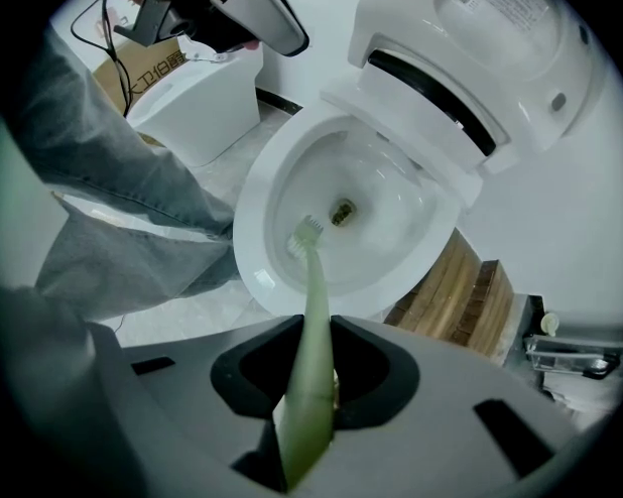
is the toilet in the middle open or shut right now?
open, bowl exposed

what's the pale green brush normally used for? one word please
cleaning

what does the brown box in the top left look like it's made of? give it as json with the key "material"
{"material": "cardboard"}

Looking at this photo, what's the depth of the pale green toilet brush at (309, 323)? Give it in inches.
4.2 in.

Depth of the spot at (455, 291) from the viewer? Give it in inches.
21.7 in.

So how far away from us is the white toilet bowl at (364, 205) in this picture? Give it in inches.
17.8 in.

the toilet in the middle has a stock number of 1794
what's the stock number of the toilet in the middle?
it's 1794

